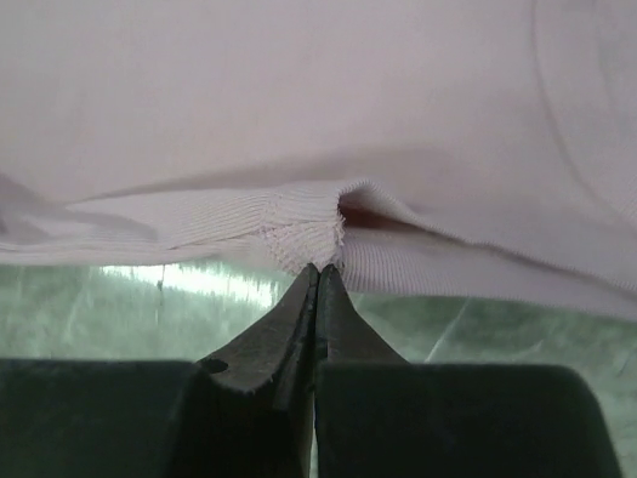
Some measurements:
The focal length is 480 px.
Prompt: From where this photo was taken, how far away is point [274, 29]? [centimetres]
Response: 20.3

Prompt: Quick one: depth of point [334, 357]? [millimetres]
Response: 80

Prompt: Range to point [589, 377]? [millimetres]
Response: 212

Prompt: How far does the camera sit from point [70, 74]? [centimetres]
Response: 21.4

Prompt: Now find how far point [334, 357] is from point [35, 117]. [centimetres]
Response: 20.5

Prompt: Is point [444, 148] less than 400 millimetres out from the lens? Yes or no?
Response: yes

